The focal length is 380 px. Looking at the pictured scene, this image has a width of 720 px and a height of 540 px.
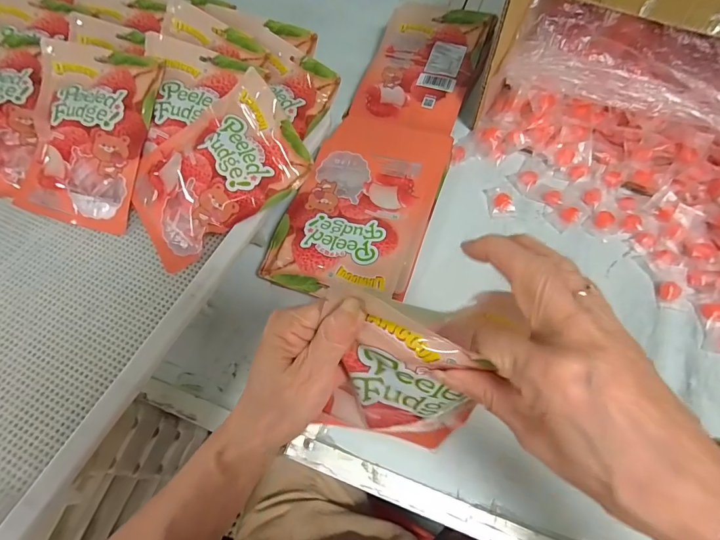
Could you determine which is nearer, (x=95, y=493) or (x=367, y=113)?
(x=95, y=493)

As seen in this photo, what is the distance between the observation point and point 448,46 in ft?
1.952

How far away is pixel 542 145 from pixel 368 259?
30.2 centimetres

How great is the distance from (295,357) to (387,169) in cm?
35.1

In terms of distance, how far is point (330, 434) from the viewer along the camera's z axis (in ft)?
1.298

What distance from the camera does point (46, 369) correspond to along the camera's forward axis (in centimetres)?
39.0

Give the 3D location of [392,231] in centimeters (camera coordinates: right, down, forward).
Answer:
(3.9, -4.7, 45.9)

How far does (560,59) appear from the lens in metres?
0.449

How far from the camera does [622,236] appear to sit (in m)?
0.490

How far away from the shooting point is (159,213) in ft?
1.464

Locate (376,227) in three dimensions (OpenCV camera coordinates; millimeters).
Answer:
(19, -51, 462)

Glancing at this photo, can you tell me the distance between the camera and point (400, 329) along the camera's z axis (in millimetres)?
208

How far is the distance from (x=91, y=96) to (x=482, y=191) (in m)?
0.503

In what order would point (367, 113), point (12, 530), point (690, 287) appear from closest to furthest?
point (12, 530)
point (690, 287)
point (367, 113)

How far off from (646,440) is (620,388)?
0.020 meters

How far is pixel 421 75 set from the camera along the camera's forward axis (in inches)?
22.63

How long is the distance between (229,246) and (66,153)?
24.4 cm

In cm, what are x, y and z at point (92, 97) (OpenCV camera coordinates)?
(-32.2, -20.8, 45.8)

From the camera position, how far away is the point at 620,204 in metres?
0.511

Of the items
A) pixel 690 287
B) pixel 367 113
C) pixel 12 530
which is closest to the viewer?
pixel 12 530

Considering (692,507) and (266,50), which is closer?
(692,507)

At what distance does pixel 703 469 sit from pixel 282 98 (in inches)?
19.74

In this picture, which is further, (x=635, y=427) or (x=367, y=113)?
(x=367, y=113)
